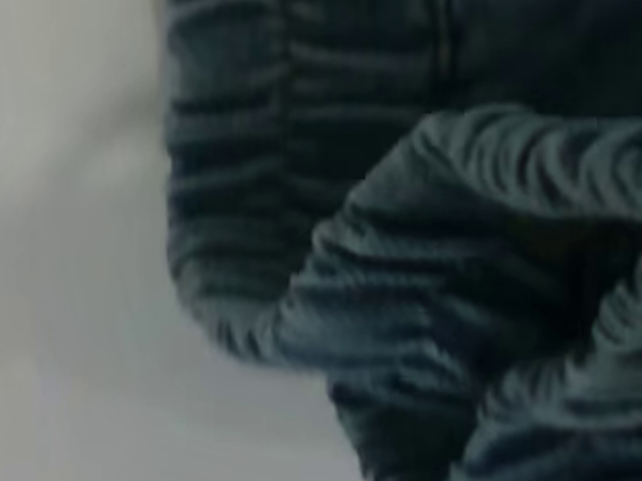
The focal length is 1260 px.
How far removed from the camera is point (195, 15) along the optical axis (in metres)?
0.191

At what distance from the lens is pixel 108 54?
0.672 ft

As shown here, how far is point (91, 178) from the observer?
0.684ft

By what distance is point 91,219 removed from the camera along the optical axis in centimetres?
21.0

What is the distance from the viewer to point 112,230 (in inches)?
8.27

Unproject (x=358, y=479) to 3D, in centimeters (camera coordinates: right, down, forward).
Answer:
(0.7, 4.2, 22.3)

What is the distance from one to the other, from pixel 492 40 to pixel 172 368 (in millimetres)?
77

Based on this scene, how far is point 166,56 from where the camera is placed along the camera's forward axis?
0.196m

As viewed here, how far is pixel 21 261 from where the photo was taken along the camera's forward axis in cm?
21.1

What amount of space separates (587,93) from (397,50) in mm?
31

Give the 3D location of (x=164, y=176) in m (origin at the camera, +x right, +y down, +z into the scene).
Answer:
(-0.025, -0.010, 0.209)

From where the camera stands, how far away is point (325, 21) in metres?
0.190

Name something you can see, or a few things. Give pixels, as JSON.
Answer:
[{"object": "gathered elastic waistband", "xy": [638, 316]}]

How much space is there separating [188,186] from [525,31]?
0.056 m

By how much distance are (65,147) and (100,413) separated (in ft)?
0.146
